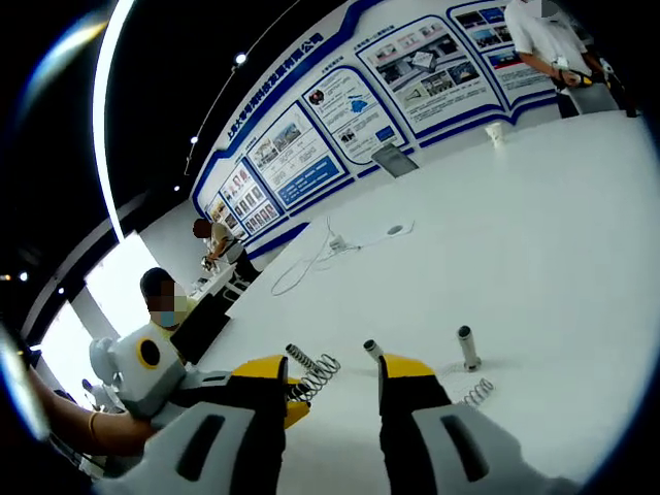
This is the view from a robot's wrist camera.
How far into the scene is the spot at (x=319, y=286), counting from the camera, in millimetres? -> about 498 mm
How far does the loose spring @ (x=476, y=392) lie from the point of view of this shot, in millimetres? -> about 123 mm
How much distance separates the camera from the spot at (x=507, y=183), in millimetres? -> about 346 mm
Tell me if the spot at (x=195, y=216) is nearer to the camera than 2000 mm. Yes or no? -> no
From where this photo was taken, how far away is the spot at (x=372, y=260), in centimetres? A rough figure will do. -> about 45 cm
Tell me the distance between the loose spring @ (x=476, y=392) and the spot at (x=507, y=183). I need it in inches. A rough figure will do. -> about 17 in
